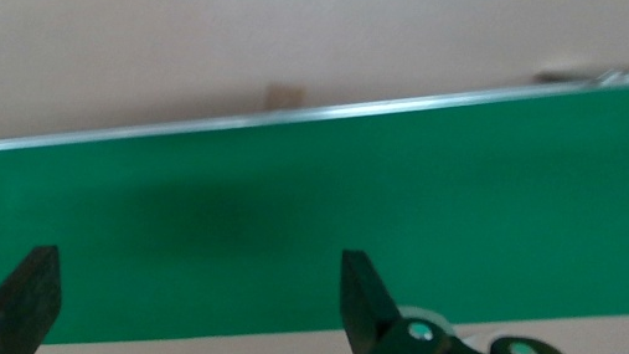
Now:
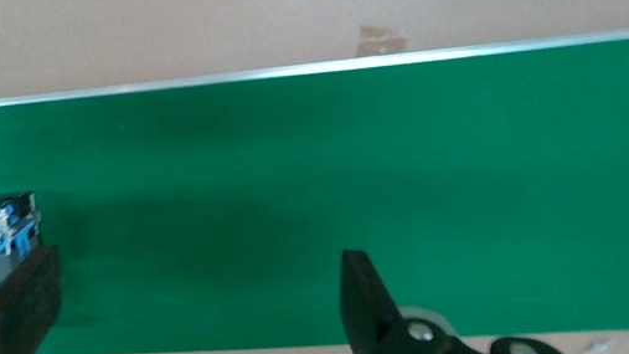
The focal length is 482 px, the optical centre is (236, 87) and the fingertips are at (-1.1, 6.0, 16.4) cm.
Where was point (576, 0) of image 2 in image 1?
[438, 63]
